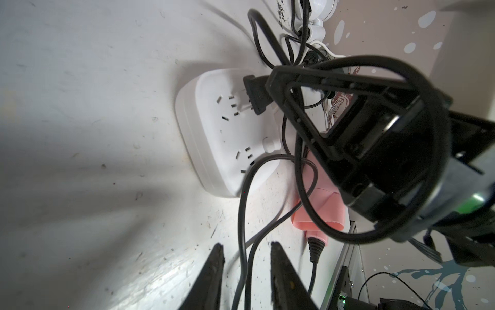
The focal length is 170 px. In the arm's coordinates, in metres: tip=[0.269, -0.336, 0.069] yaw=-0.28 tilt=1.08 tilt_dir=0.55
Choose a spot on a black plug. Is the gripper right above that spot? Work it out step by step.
Black plug: at (254, 93)
Spot straight below the gripper: (188, 236)
Gap right in the picture ≈ 0.008 m
Gap up in the picture ≈ 0.092 m
Picture right, in the arm's axes = (cos(yaw), sin(yaw)) = (cos(-0.28), sin(-0.28)) = (0.961, -0.276)
Picture up, in the arm's axes = (-sin(yaw), cos(yaw)) = (0.276, 0.961)
Move = gap right * picture right + gap up * picture up = 0.008 * (0.961, -0.276) + 0.092 * (0.276, 0.961) = (0.033, 0.086) m
New position = tip + move = (0.269, -0.336) + (0.033, 0.086) = (0.302, -0.250) m
Distance to move = sqrt(0.033^2 + 0.086^2) = 0.092 m
Lined up (within 0.02 m)? 0.092 >= 0.02, so no
